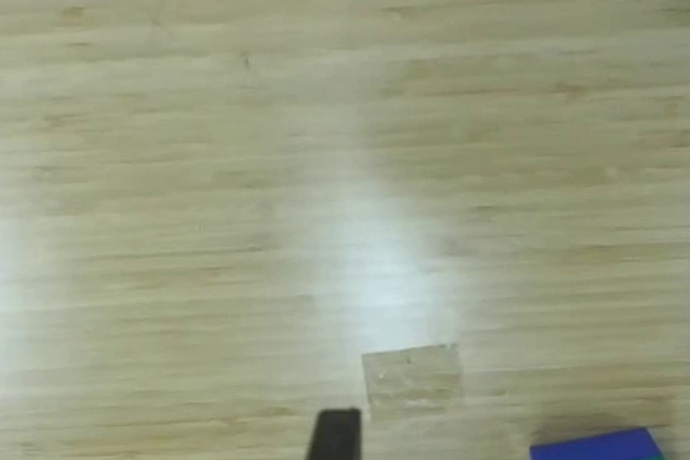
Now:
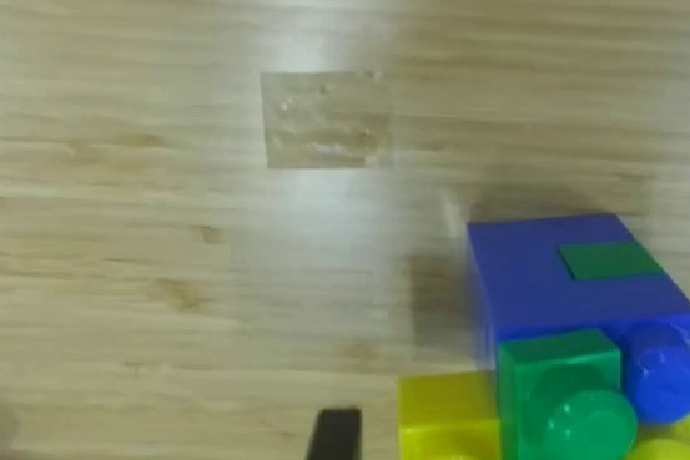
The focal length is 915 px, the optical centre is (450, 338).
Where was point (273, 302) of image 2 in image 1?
out of view
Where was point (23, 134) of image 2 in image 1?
[188, 417]
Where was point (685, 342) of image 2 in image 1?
out of view
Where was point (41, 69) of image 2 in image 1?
[200, 370]
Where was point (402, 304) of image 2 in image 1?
out of view
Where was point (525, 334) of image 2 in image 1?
out of view
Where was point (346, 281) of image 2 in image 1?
out of view
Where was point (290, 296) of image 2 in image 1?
out of view
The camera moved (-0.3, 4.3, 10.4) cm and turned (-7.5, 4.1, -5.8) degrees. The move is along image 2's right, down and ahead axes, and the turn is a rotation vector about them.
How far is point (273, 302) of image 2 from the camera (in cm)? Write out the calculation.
Match in image 1: out of view, so can't triangulate
Depth by eye ~ 38.2 cm
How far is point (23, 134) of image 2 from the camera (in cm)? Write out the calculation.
Match in image 1: (188, 417)
Lens distortion: small
Corrected for the turn = (188, 417) rotated by (7.5, -4.1, 5.8) degrees = (115, 267)
Parallax in y = 267 - 134 = 133 px
Pixels from centre = 267 - 338 = -71 px
Depth = (focal length * move down - pixels from centre * move ahead) / parallax = (915 * 4.3 - (-71) * 10.4) / 133 = (3934.5 - (-738.4)) / 133 = 4672.9 / 133 = 35.1 cm
